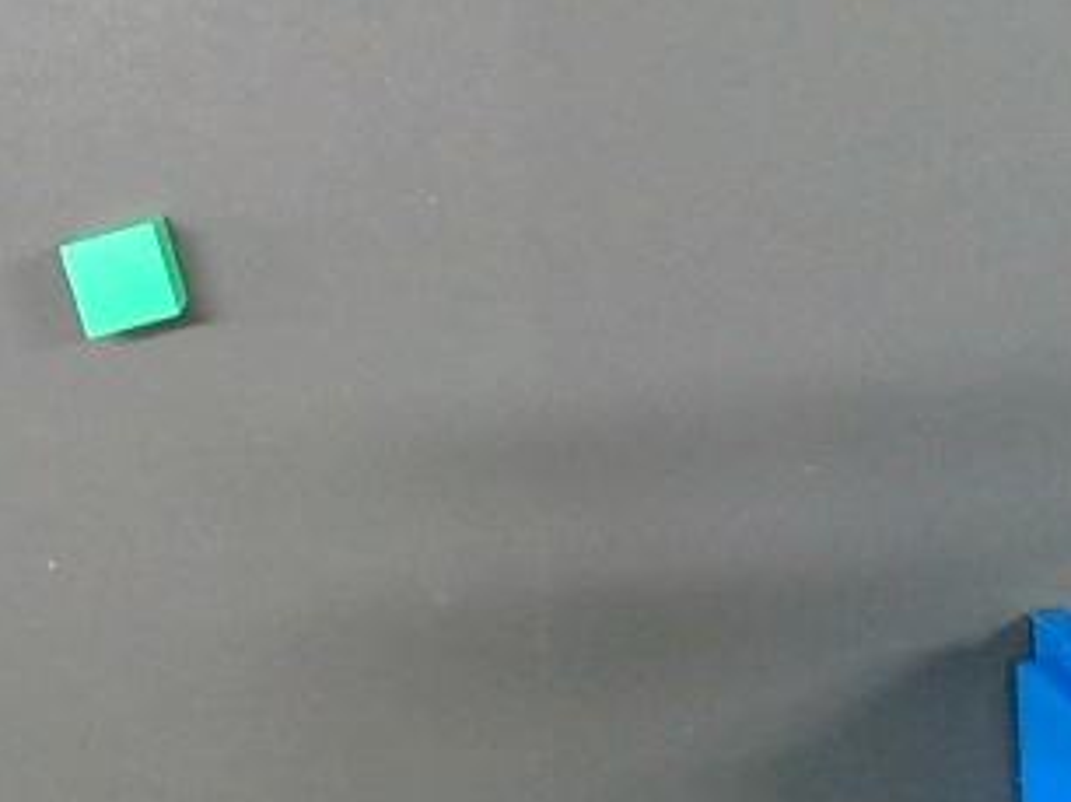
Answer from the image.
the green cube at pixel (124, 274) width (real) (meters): 0.039
